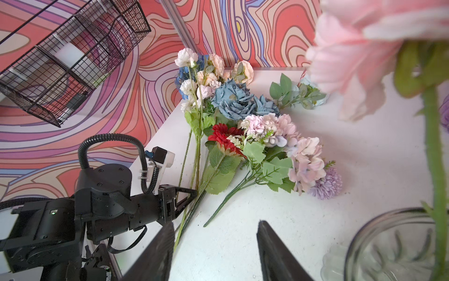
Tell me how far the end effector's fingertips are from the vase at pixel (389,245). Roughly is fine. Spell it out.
one hundred ten millimetres
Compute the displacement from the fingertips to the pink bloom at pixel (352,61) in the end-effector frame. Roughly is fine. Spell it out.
right by fifty millimetres, then up by eighty-six millimetres, then forward by zero millimetres
